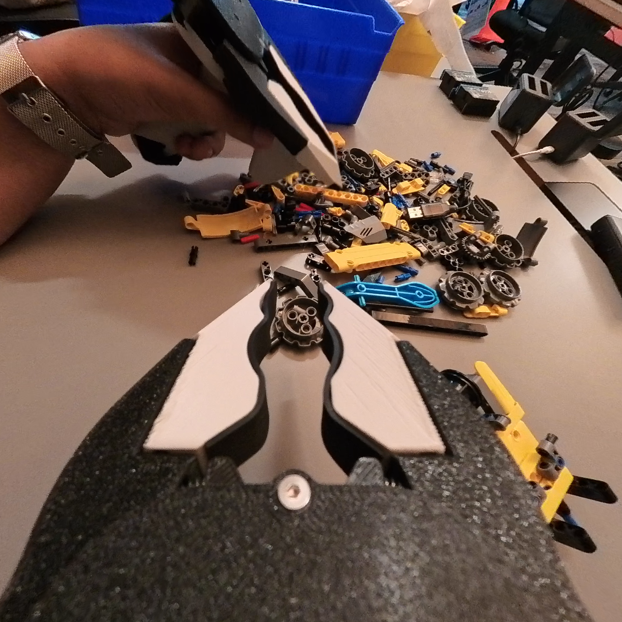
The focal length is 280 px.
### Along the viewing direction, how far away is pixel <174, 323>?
~19.2cm.

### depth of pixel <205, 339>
~9.3cm.

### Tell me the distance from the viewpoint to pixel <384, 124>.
~38.9cm.

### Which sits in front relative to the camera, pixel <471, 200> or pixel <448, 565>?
Pixel <448, 565>.

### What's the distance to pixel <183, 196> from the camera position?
~24.4cm.

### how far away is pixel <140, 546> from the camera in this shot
~4.4cm.

